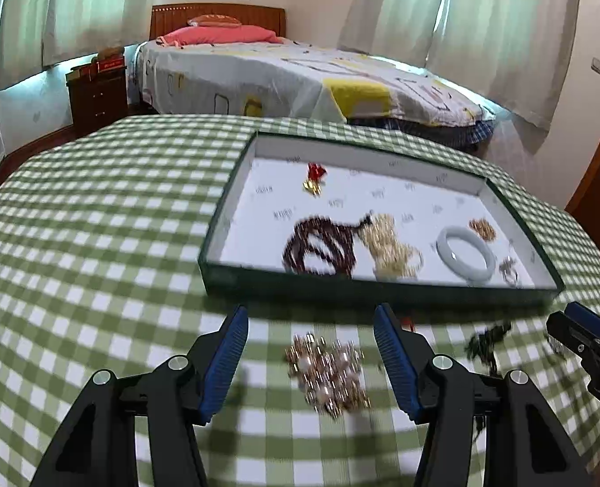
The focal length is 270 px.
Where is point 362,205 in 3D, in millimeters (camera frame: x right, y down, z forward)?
(64, -39, 276)

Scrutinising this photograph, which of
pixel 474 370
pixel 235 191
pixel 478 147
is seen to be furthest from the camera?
pixel 478 147

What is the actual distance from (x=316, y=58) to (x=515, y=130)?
4.254 ft

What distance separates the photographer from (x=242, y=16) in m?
1.875

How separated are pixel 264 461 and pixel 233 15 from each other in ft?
9.385

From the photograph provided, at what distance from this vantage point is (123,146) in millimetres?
324

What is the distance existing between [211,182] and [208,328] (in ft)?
0.557

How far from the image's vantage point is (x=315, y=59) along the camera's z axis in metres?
0.806

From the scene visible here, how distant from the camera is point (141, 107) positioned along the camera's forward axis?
1755 millimetres

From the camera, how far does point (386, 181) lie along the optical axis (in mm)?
321

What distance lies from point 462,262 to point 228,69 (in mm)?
797

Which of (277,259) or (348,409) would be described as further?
(277,259)

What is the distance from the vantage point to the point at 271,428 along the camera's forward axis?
120 mm

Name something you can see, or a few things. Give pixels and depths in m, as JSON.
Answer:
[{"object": "checked bench", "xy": [89, 239], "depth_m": 0.193}, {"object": "tray", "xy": [383, 286], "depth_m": 0.159}]

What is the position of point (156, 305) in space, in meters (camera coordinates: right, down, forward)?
(-0.097, 0.042, 0.163)

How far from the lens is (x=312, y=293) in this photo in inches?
6.56

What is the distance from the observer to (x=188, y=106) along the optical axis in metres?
0.942

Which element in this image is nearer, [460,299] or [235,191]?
[460,299]
